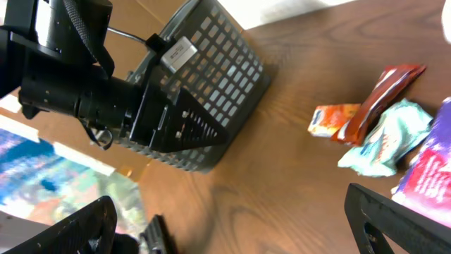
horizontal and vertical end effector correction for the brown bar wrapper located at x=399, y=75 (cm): right 25, up 0
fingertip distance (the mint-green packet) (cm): 28
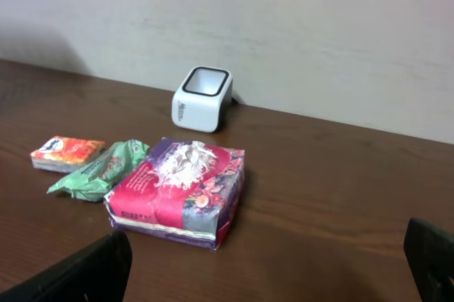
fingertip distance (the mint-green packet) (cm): 28
